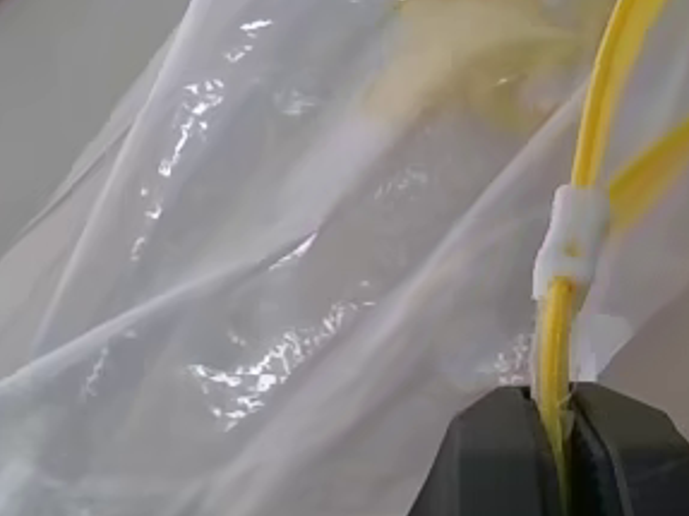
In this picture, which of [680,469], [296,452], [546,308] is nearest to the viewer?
[680,469]

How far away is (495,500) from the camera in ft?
0.234

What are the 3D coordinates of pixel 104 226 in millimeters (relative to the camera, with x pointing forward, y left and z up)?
(276, 66, 8)

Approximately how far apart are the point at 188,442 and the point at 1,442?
2.52 inches

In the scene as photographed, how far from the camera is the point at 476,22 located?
23.3 cm

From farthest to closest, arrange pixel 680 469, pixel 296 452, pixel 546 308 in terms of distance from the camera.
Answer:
pixel 296 452 > pixel 546 308 > pixel 680 469

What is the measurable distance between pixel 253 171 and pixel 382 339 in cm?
8.1

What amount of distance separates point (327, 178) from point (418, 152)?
0.024 meters

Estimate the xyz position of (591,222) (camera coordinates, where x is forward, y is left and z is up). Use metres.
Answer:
(0.105, -0.028, 0.004)

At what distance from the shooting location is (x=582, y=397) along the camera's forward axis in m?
0.088

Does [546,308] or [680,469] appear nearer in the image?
[680,469]

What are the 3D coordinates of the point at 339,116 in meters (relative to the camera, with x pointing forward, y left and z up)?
(0.245, 0.001, 0.035)

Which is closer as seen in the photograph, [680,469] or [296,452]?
[680,469]

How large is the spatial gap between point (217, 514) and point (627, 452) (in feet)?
0.419

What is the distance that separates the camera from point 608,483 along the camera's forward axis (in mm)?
72

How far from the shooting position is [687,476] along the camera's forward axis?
2.78 inches

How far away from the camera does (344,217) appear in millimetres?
218

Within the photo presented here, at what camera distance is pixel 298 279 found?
8.48 inches

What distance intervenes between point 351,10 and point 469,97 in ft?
0.207

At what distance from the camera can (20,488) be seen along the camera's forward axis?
228 mm

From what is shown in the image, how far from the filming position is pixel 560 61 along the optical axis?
0.685 feet

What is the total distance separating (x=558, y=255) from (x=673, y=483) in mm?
36
